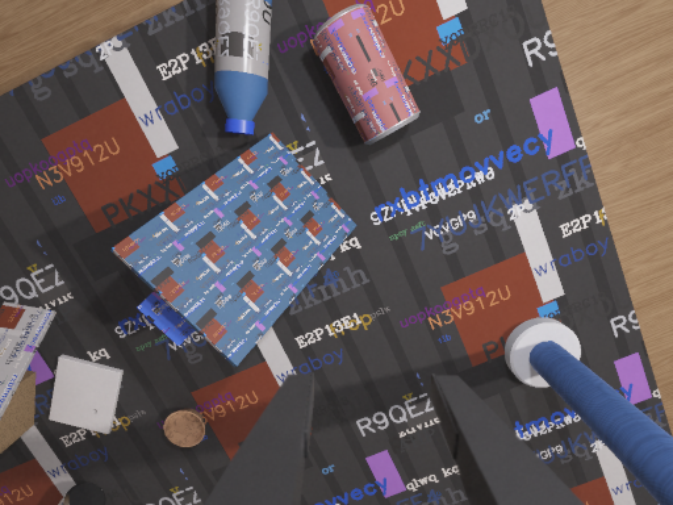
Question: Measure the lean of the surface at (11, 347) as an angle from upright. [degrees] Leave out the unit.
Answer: 48

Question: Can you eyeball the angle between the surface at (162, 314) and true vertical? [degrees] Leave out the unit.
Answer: 90

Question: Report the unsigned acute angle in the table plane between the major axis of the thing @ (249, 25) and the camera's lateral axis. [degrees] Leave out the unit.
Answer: 85

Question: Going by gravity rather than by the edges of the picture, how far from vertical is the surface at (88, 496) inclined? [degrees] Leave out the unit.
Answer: 0

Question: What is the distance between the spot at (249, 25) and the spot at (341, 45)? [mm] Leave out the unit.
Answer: 93

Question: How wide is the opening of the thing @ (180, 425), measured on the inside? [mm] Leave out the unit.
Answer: 51

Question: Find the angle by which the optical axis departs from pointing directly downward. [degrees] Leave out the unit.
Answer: 13

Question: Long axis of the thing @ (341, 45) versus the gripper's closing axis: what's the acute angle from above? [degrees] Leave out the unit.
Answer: 61

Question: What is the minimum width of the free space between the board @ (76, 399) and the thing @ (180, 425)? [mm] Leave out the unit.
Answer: 72

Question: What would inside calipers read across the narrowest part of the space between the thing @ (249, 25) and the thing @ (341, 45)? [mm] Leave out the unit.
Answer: 46

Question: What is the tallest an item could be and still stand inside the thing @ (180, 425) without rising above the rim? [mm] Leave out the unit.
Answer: 12

